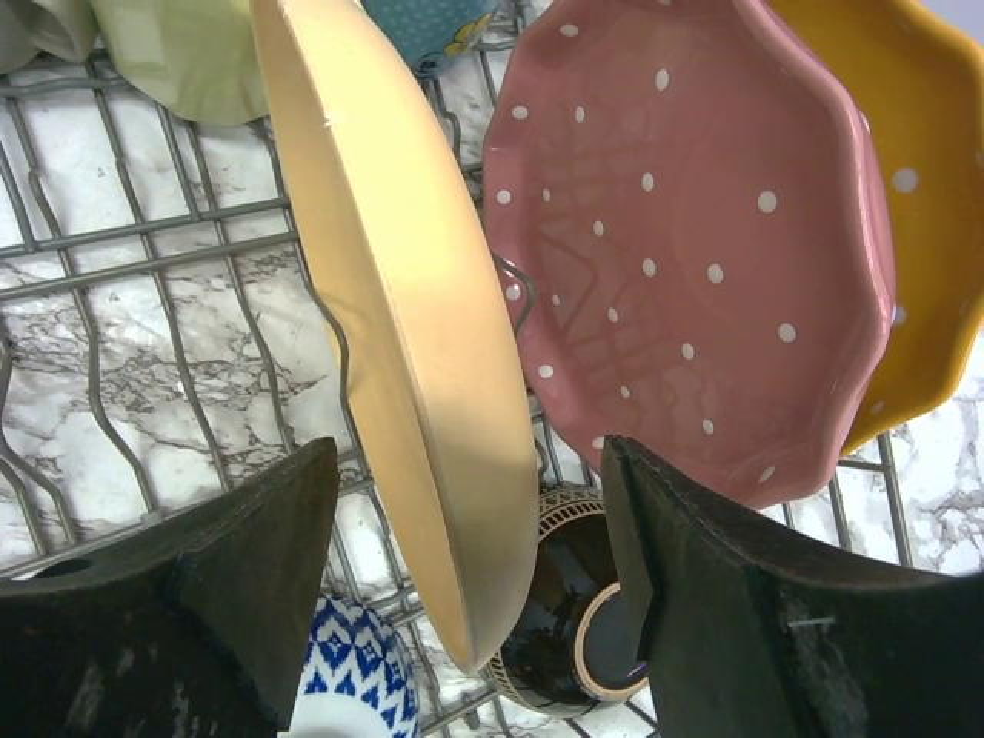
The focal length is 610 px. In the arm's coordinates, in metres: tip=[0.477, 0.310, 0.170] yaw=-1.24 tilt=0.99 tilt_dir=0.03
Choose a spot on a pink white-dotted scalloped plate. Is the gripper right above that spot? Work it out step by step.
Pink white-dotted scalloped plate: at (684, 196)
Where the gripper would land: (473, 452)
Offset right in the image ≈ 0.082 m
Offset up in the image ≈ 0.080 m
Image right, in the arm's axes = (cos(yaw), sin(yaw)) = (cos(-1.24), sin(-1.24)) = (0.325, -0.946)
Image up, in the arm's axes = (-sin(yaw), cos(yaw)) = (0.946, 0.325)
Move = offset right * image right + offset up * image up = 0.082 * (0.325, -0.946) + 0.080 * (0.946, 0.325) = (0.102, -0.052) m
Target = tip + move = (0.477, 0.310) + (0.102, -0.052) = (0.579, 0.258) m
Length of the move = sqrt(0.102^2 + (-0.052)^2) = 0.114 m
Lined up (within 0.02 m)? 0.114 >= 0.02, so no
